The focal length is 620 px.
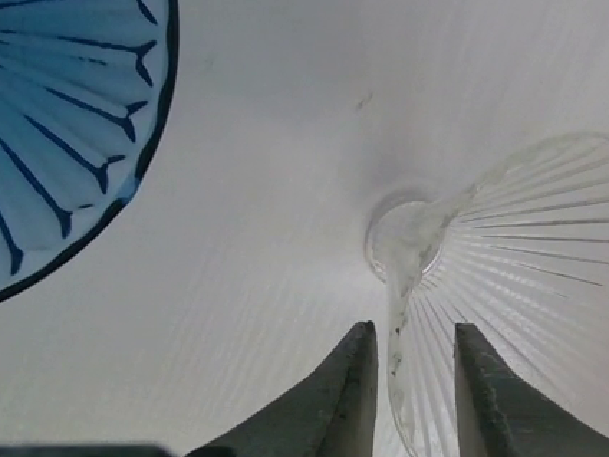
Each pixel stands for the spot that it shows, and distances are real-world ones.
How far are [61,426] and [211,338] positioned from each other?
0.158 feet

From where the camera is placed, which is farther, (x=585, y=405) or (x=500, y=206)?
(x=585, y=405)

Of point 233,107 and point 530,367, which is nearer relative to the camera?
point 233,107

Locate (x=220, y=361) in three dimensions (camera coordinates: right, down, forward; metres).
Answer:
(-0.026, 0.042, 0.202)

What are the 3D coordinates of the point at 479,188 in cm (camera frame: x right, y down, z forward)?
(6.2, -1.4, 21.4)

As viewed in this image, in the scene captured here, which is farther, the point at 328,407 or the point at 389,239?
the point at 389,239

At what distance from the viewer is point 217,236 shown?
0.631 ft

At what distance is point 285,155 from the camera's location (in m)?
0.193

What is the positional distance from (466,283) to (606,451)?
0.151 metres

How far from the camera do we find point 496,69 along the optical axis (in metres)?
0.208

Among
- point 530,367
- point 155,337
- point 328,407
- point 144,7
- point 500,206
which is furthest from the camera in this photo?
point 530,367

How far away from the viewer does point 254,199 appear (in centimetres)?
19.3

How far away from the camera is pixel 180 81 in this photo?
0.587 ft

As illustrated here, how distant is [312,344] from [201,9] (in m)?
0.108

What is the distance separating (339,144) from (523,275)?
0.090 metres

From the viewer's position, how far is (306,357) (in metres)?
0.212

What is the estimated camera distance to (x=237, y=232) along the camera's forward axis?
0.194 metres

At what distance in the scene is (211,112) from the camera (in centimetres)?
18.3

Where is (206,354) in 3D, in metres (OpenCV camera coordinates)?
(-0.030, 0.040, 0.200)

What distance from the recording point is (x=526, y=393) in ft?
0.303

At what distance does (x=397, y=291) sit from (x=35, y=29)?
0.128m

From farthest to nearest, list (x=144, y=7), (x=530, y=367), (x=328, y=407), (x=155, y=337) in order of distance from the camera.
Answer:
(x=530, y=367) > (x=155, y=337) > (x=144, y=7) > (x=328, y=407)

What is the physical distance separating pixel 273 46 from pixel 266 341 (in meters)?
0.091
